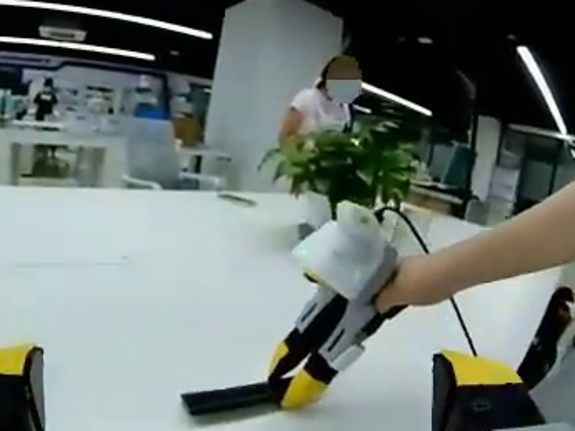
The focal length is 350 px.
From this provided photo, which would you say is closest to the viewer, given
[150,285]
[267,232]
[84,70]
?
[150,285]

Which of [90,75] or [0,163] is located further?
[90,75]

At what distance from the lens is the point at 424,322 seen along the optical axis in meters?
0.56

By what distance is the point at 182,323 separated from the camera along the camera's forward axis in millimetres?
445

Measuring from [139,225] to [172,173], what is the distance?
1272 mm

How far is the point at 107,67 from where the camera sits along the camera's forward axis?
4146 millimetres

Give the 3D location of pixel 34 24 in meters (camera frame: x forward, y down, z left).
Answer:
(3.323, -2.543, 3.388)

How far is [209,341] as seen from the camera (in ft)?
1.38

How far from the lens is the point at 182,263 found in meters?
0.64

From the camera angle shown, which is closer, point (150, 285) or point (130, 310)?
point (130, 310)

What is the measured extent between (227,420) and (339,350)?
126 mm

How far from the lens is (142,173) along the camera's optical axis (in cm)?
186.0

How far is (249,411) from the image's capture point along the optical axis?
12.45 inches

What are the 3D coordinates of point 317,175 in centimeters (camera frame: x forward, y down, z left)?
(84.9, -9.5, -7.3)

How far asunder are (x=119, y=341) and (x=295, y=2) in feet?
10.87

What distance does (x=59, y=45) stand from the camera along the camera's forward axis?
12.153 ft

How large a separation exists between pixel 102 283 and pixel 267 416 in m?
0.33

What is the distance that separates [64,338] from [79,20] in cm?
505.6

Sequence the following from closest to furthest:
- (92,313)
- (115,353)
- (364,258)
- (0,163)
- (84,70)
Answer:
(364,258), (115,353), (92,313), (0,163), (84,70)

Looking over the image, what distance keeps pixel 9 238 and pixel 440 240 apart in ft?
4.04

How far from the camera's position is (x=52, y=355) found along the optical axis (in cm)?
30.4

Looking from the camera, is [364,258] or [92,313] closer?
[364,258]

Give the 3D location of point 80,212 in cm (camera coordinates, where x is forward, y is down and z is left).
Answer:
(77.5, 0.2, 51.3)
